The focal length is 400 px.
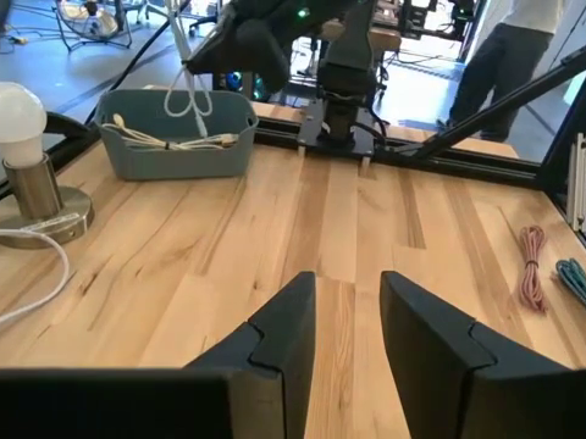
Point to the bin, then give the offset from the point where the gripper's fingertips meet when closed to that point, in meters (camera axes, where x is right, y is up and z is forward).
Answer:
(178, 156), offset (-0.166, 0.103, 0.421)

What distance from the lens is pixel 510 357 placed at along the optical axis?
0.06 metres

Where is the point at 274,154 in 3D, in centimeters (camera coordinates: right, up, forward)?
(-3.0, 10.6, 64.9)

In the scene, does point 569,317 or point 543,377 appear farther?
point 569,317

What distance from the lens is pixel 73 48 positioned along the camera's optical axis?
3.71m

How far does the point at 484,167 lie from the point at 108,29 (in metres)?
4.12

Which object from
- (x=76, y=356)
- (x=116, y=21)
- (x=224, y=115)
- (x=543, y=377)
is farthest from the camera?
(x=116, y=21)

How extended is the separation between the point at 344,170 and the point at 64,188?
386 millimetres

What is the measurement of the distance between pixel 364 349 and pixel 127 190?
0.36 meters

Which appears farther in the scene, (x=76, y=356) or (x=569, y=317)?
(x=569, y=317)

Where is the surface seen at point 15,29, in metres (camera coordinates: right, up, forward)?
(-2.522, 1.727, 3.720)

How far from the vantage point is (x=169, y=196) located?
52.1cm

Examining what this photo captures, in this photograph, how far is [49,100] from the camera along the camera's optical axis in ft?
9.00

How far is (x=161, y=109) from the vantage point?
60.8 cm

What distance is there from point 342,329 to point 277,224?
17.1 centimetres

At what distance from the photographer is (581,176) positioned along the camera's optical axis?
57.2cm

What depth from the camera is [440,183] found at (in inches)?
24.61

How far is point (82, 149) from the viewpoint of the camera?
23.36 inches
